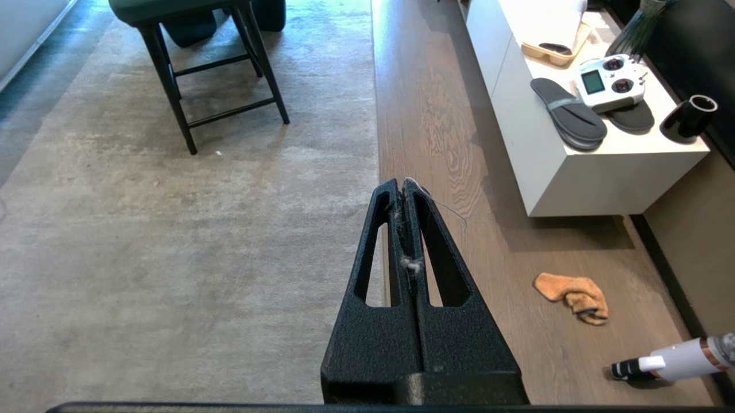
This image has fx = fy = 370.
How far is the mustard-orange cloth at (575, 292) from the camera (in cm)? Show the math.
Physical span: about 10.0 cm
Opposite edges: (568, 304), (585, 277)
Span in the image = sqrt((585 - 568)^2 + (304 - 277)^2) = 32 px
Depth = focal length * physical span / span in the image = 370 * 10.0 / 32 = 115.6 cm
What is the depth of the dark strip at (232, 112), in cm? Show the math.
Physical span: about 34.4 cm
Opposite edges: (189, 126), (274, 99)
Span in the image = sqrt((274 - 189)^2 + (126 - 99)^2) = 89 px
Depth = focal length * physical span / span in the image = 370 * 34.4 / 89 = 143.0 cm
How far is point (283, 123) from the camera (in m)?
1.604
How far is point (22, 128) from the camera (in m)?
1.599
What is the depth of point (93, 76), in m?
1.810
